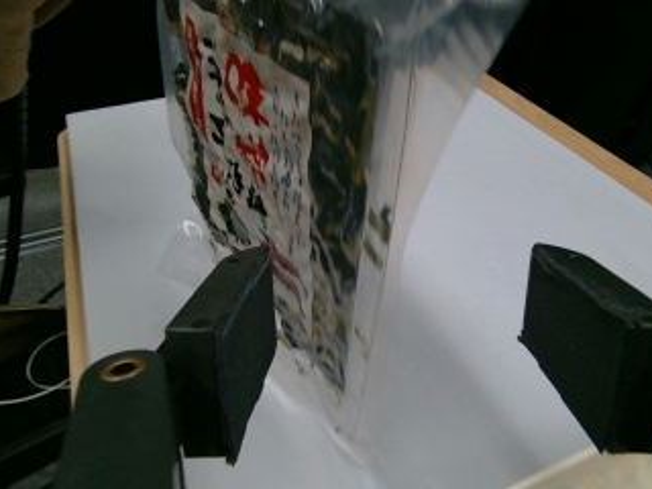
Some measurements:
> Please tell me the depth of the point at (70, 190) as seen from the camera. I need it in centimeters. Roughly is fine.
It's about 44 centimeters away.
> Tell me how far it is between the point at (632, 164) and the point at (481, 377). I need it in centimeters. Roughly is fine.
About 171 centimeters.
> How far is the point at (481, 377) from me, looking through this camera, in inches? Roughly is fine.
Around 11 inches.
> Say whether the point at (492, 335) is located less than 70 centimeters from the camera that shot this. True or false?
true
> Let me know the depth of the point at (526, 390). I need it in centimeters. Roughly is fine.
That's 28 centimeters.
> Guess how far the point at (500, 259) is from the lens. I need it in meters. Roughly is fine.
Roughly 0.36 meters.
